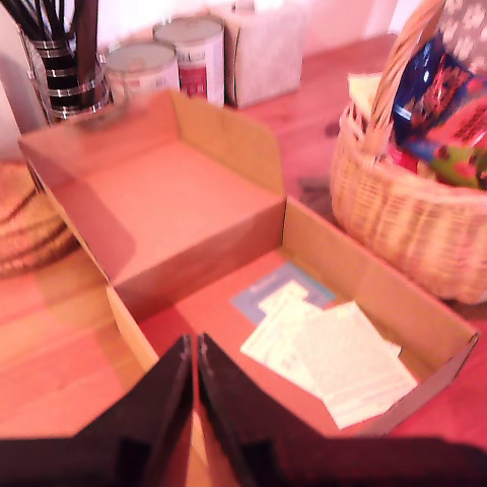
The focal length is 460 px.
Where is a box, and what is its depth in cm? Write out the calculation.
Position in the image: (167, 190)
Opposite edges: (76, 123), (392, 427)
Apparent span = √((392 - 76)² + (427 - 123)²) = 438 px
True span ≈ 42.9 cm
Depth = focal length × true span / apparent span = 460 × 42.9 / 438 = 45.1 cm
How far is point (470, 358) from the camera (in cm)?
37.5
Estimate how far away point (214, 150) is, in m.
0.514
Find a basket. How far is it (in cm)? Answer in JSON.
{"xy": [431, 228], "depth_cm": 35.7}
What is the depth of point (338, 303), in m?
0.422
